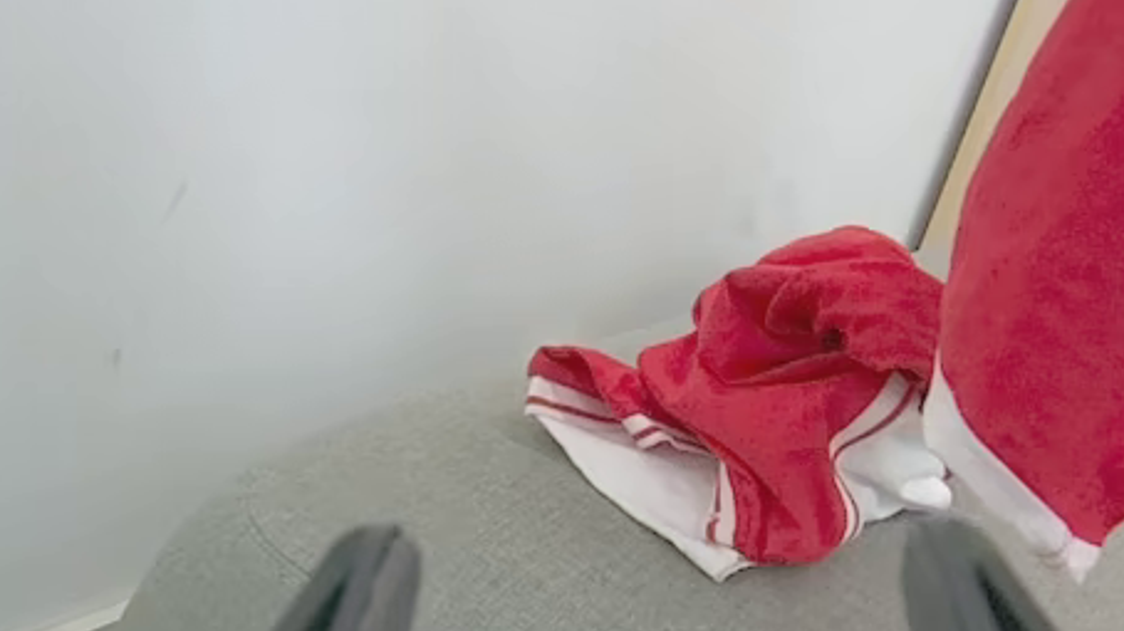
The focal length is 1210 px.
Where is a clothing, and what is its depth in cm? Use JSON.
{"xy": [746, 436], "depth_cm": 47.2}
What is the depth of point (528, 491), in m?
0.48
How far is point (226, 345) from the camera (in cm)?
75.6
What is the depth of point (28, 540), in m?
0.70
